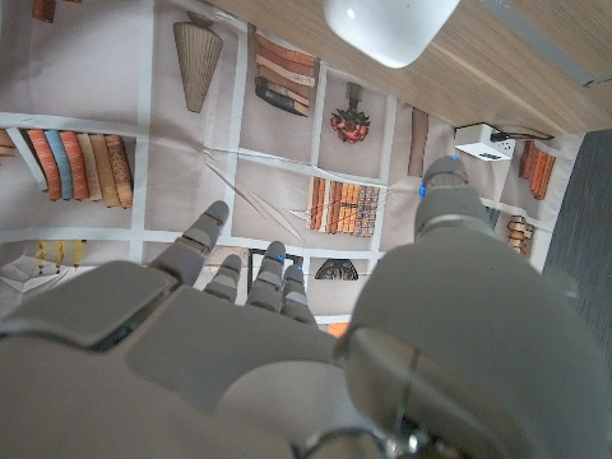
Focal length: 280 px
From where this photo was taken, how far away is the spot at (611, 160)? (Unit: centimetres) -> 153.8 centimetres
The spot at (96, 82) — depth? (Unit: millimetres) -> 409 millimetres
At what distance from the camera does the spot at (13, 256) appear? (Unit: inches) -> 14.8 inches
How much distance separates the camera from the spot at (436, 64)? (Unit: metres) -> 0.522 metres
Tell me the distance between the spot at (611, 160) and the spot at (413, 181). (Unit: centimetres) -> 151.7 centimetres
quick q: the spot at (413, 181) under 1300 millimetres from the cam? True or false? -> true
